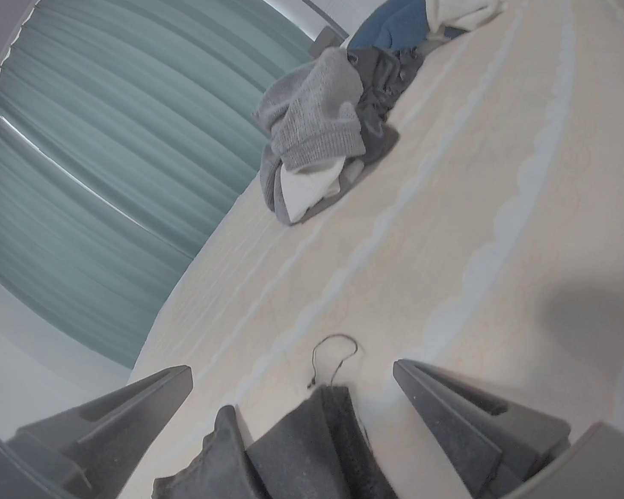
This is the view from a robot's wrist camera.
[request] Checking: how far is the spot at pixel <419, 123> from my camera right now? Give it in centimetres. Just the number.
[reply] 19.0
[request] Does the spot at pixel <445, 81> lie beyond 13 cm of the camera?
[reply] yes
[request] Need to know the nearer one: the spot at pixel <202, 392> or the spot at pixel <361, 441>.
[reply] spot at pixel <361, 441>
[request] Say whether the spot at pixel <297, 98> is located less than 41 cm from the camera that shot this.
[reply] yes
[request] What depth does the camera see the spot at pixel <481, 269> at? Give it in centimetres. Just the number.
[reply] 8.7
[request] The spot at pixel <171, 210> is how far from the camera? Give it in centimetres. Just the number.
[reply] 137.3
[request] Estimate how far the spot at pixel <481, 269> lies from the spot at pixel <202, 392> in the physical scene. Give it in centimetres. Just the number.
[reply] 27.2
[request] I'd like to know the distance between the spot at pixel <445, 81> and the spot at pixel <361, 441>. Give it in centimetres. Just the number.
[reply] 31.9
